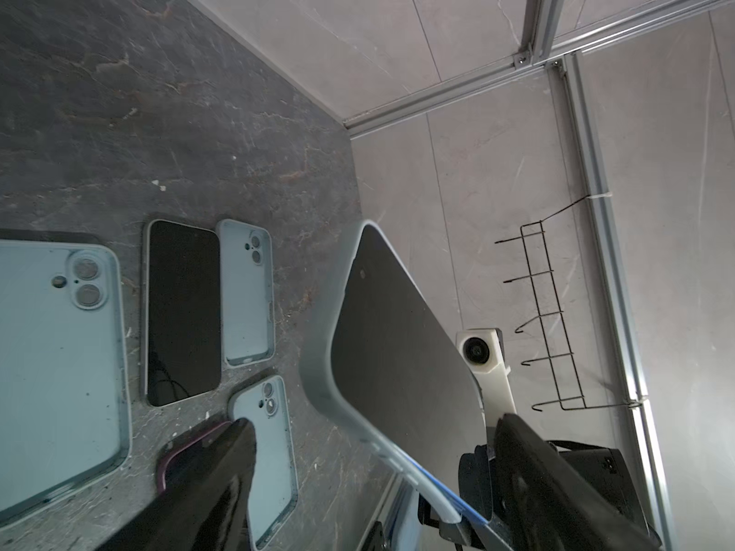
Which of the gripper's sides, left or right, faces away from the phone located at column 180, row 345 from the wrist camera's view? -> right
In a left-right mirrored copy of this photo, which side shows the phone located at column 180, row 345, left or right? -> right
